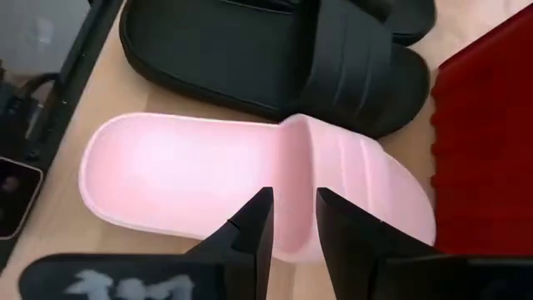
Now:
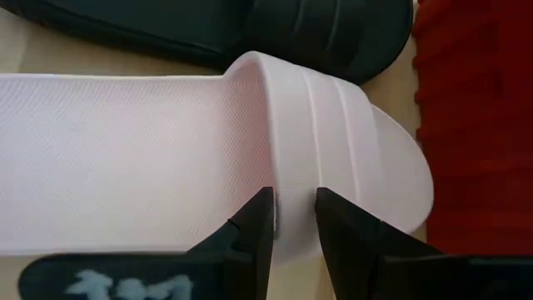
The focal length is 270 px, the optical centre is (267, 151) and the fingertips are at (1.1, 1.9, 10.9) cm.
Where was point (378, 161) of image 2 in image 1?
[391, 201]
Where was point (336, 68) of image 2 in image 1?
[362, 127]
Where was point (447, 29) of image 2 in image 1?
[460, 96]
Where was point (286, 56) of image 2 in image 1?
[327, 118]
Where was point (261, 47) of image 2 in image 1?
[309, 109]
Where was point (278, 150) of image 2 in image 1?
[316, 184]
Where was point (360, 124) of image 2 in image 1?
[376, 169]
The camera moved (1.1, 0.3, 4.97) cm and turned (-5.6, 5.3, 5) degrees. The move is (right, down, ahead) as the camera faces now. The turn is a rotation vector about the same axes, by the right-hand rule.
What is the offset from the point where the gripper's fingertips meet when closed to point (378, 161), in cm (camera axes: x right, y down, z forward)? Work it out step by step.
In image 1: (391, 201)
Lens distortion: small, but the shift is too small to rely on once the turn is undone
Depth ≈ 13.4 cm
Right of the camera = (x − centre x) × depth ÷ focal length = (378 − 267) × 13.4 ÷ 270 = 5.5 cm
Down from the camera = (y − centre y) × depth ÷ focal length = (161 − 151) × 13.4 ÷ 270 = 0.5 cm
Offset = (right, down, depth) − fingertips = (5.5, 0.5, 13.4) − (1.1, 1.9, 10.9) = (4.4, -1.4, 2.5) cm
Would the fingertips close on that exact spot? no
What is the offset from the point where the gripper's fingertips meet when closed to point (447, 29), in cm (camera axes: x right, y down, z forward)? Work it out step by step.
In image 1: (460, 96)
Lens distortion: small
Without the rotation = (460, 96) rotated by (5.6, -5.3, -5) degrees = (423, 57)
Shift in y = 57 − 29 = 28 px
Pixels from centre = 57 − 151 = -94 px
Depth = (focal length × move down − pixels from centre × move ahead) ÷ shift = (270 × 0.3 − (-94) × 4.97) ÷ 28 = (81 − (-467.18)) ÷ 28 = 548.18 ÷ 28 = 19.6 cm
Right of the camera ≈ 13.3 cm
Down from the camera ≈ -9.0 cm
Offset = (right, down, depth) − fingertips = (13.3, -9.0, 19.6) − (1.1, 1.9, 10.9) = (12.2, -10.9, 8.7) cm
Would the fingertips close on that exact spot? no
